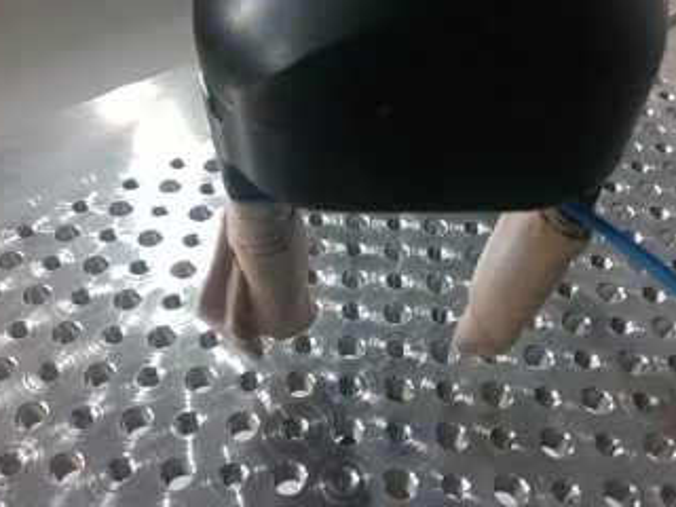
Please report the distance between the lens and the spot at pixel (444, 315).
around 8.0 in
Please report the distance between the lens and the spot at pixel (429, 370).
around 7.4 in
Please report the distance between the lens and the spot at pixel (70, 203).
around 9.3 in
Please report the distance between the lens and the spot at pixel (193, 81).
around 11.8 in
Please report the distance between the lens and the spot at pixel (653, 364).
around 7.5 in
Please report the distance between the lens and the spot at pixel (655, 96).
around 11.8 in
